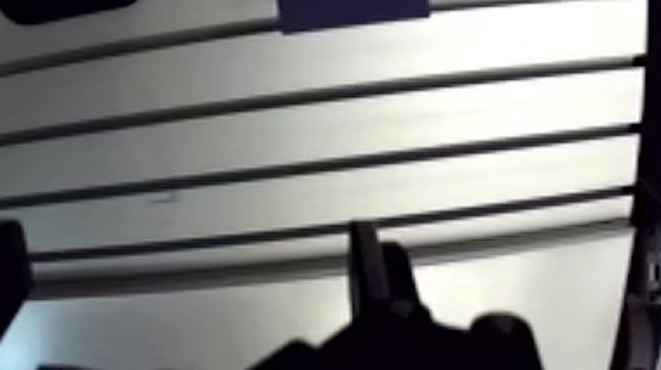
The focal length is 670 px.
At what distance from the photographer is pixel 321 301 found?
482 mm

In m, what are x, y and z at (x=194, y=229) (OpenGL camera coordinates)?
(-0.095, -0.032, -0.464)

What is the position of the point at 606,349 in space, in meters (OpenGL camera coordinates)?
(0.235, -0.141, -0.523)

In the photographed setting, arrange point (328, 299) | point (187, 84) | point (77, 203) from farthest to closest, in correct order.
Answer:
point (328, 299), point (77, 203), point (187, 84)

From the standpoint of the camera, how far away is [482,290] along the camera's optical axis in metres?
0.481

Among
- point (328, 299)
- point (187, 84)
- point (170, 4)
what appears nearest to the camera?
point (170, 4)

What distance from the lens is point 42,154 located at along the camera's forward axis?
17.02 inches

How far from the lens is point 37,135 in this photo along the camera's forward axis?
16.93 inches

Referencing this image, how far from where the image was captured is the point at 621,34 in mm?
400

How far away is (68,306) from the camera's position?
48.2 centimetres

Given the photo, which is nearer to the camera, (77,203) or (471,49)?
(471,49)

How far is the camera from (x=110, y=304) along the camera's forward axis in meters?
0.482

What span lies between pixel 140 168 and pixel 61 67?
0.087 metres

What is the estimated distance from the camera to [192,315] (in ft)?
1.601

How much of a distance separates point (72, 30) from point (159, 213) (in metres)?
0.142

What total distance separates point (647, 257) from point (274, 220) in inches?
11.33

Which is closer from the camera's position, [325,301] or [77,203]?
[77,203]

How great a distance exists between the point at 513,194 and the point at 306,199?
0.145 meters

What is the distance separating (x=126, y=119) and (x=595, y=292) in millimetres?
371

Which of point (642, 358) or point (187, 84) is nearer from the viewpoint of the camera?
point (187, 84)

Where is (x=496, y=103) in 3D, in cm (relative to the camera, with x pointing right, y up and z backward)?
(10.8, 5.2, -42.3)

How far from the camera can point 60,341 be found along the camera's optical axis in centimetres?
50.2

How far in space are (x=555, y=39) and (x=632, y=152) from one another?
0.358 ft
